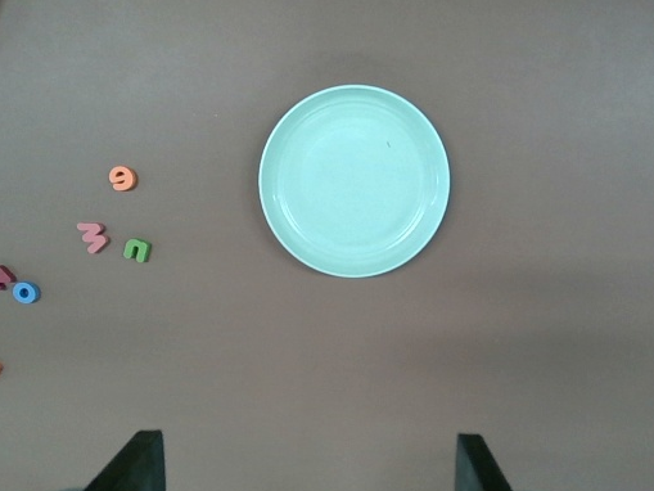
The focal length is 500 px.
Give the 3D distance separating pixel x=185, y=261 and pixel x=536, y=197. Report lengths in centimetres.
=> Around 39.7 cm
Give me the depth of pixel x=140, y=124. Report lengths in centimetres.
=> Around 54.2 cm
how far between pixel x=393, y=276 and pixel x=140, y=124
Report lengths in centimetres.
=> Around 32.1 cm
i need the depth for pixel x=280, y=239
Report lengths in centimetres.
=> Around 53.6 cm
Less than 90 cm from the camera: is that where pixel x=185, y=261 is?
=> Yes
